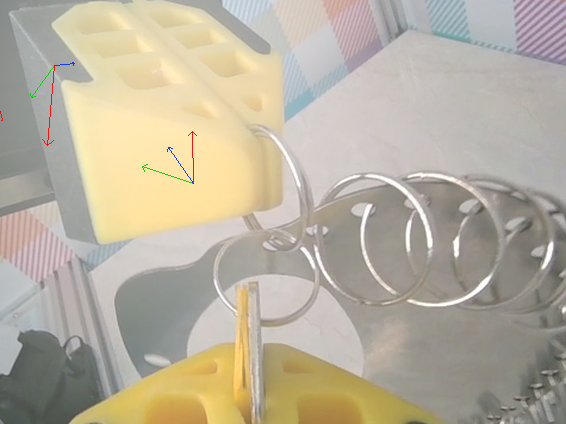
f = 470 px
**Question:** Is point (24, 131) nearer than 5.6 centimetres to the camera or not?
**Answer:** no

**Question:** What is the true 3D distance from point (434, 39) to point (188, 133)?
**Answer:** Roughly 82.0 centimetres in a straight line.

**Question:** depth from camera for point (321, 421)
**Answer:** The camera is 7.4 centimetres from point (321, 421).

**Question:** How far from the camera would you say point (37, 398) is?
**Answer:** Depth: 47.0 centimetres.

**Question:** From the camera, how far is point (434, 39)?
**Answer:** About 80.1 centimetres from the camera.

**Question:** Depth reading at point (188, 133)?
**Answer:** The depth is 7.9 centimetres.

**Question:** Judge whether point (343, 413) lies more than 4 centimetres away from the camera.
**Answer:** yes

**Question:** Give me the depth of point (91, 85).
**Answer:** I'd estimate 8.0 centimetres.

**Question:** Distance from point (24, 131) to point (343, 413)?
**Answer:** My estimate is 11.1 centimetres.

